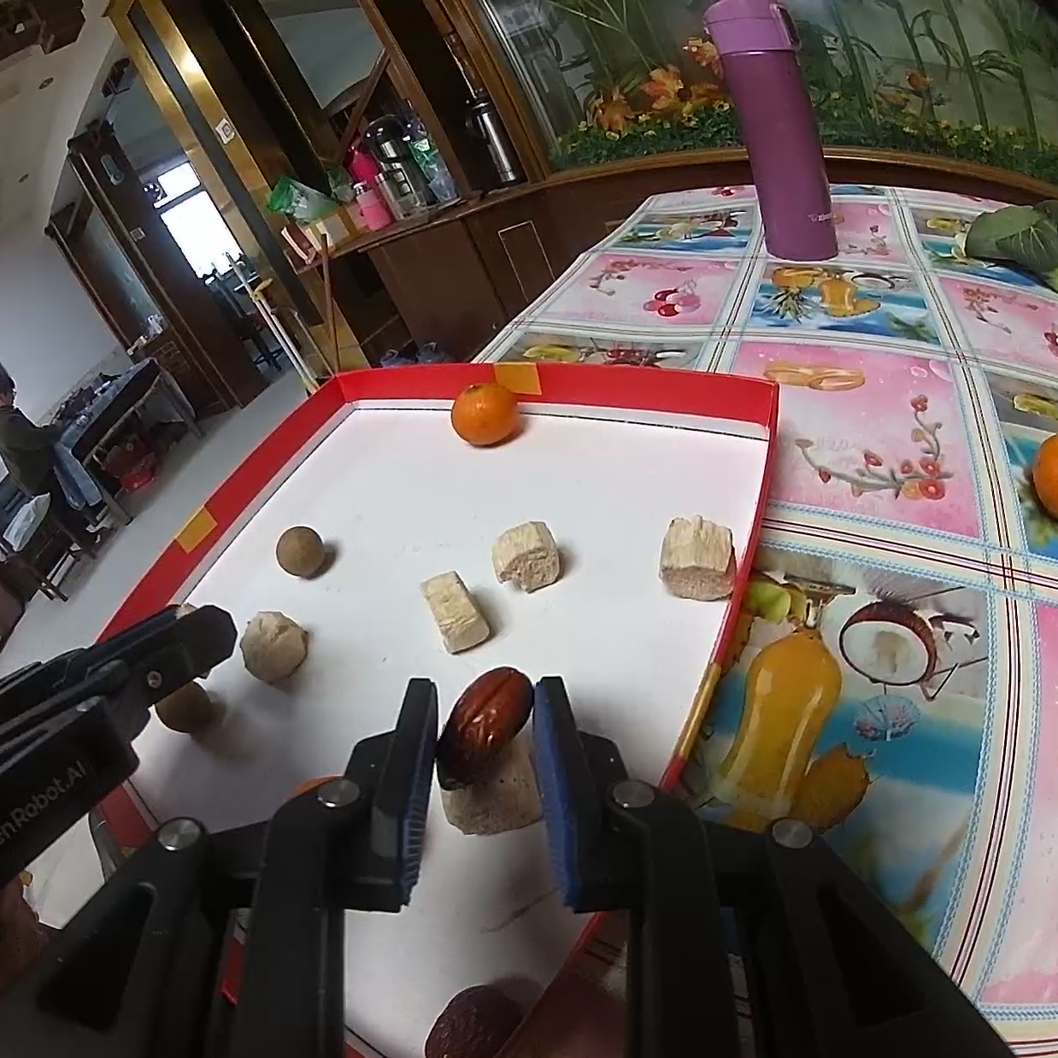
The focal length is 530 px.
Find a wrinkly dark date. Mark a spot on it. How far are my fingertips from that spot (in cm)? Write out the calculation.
Where the fingertips would meet: at (485, 709), depth ≈ 12.9 cm
Wrinkly dark date: at (494, 708), depth ≈ 11.5 cm
Forward = object depth - fingertip depth = 11.5 - 12.9 = -1.4 cm
Right of the fingertips ≈ 0.2 cm
Down from the fingertips ≈ -0.4 cm
Straight-line distance = sqrt(forward^2 + right^2 + down^2) = sqrt((-1.4)^2 + 0.2^2 + (-0.4)^2) = 1.5 cm
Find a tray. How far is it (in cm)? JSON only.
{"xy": [617, 453], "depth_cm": 21.7}
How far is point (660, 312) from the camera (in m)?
0.311
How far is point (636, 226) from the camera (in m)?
0.445
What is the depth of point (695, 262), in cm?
35.2
